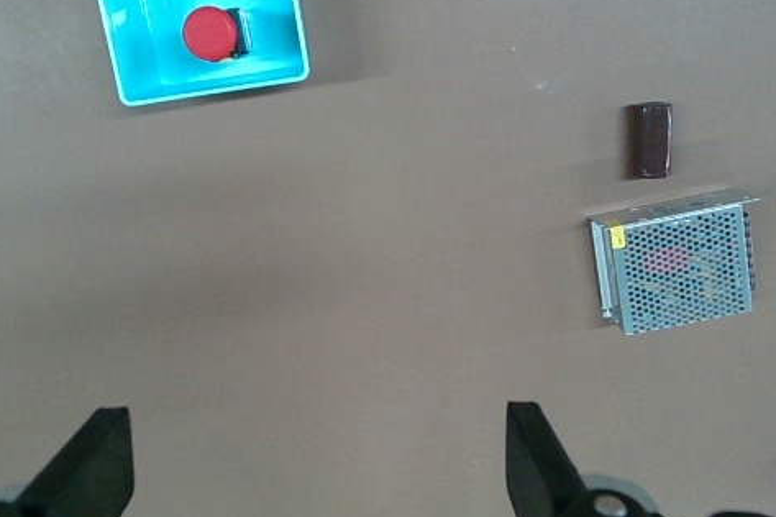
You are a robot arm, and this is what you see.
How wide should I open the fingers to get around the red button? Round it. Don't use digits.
four centimetres

